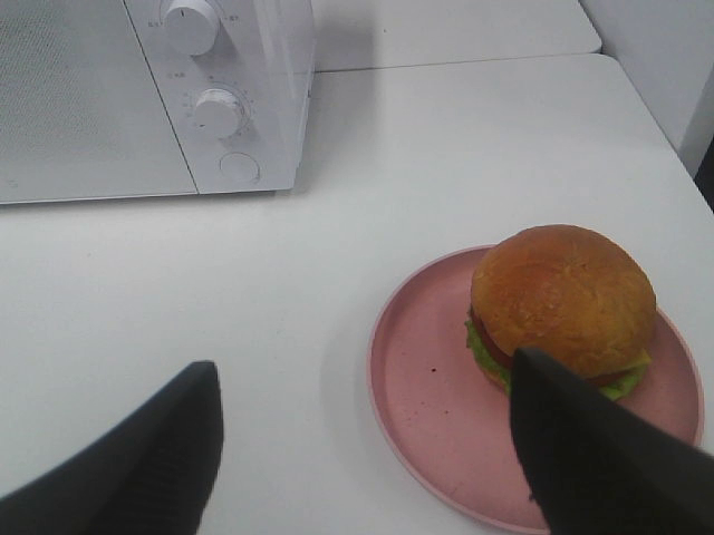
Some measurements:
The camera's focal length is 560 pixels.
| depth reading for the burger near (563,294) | 31.6 cm |
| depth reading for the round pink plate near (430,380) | 39.1 cm |
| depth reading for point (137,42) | 41.7 cm |
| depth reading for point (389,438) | 34.9 cm |
